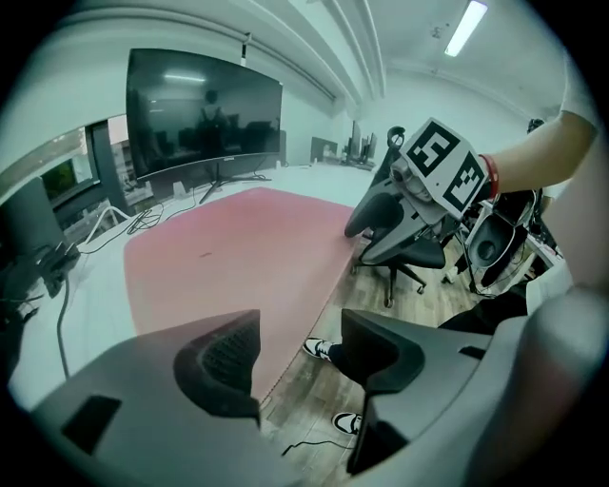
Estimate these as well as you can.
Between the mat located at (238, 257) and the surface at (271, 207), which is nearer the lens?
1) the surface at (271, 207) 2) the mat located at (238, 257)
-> 2
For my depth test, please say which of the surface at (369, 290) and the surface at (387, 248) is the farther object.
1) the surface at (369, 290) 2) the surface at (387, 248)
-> 1
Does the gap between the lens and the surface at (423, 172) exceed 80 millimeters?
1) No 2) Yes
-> 2
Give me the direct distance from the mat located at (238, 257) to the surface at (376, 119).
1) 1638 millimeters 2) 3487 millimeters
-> 2
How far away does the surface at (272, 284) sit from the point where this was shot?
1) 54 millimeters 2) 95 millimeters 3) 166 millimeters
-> 3
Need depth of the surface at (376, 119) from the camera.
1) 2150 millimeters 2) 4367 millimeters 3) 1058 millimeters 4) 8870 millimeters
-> 1
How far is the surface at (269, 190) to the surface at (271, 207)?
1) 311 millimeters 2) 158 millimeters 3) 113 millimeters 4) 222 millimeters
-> 2
